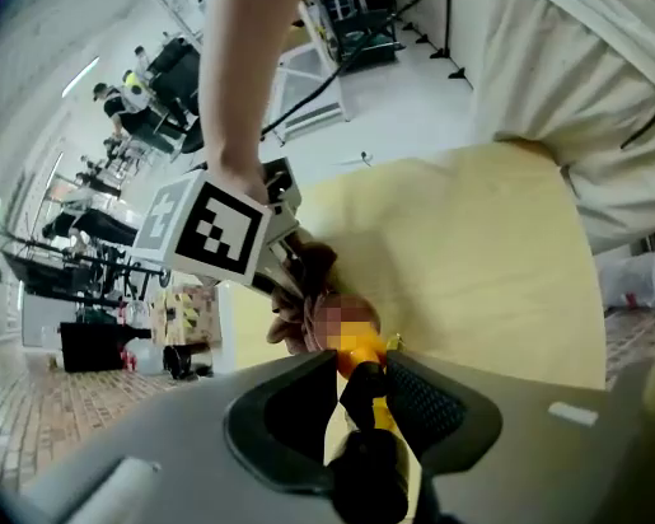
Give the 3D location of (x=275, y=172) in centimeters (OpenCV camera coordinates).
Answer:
(-6.0, -9.9, 20.2)

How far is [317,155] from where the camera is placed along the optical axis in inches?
51.84

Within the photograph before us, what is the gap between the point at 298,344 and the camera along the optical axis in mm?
236

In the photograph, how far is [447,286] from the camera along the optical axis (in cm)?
20.8

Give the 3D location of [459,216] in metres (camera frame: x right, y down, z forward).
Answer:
(0.174, -0.061, 0.214)

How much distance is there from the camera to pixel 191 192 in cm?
10.2

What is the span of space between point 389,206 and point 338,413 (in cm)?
30.7

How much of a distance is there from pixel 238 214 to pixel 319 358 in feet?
0.339

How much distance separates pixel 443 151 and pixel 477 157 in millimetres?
54

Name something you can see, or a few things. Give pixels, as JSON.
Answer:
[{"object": "bottle", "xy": [359, 350]}]

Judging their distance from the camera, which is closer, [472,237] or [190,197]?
[190,197]

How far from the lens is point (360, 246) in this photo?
263mm

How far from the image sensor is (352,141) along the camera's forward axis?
122.7 centimetres

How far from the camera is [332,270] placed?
0.273 metres

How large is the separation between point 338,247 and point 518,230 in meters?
0.254

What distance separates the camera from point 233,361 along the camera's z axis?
50.28 inches

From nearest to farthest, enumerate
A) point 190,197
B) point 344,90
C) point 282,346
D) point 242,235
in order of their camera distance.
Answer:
point 190,197 < point 242,235 < point 282,346 < point 344,90

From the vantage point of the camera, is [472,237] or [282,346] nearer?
[472,237]
